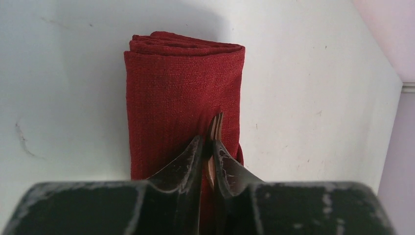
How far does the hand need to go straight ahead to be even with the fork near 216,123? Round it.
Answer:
Roughly 1 centimeter
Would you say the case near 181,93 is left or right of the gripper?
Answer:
Left
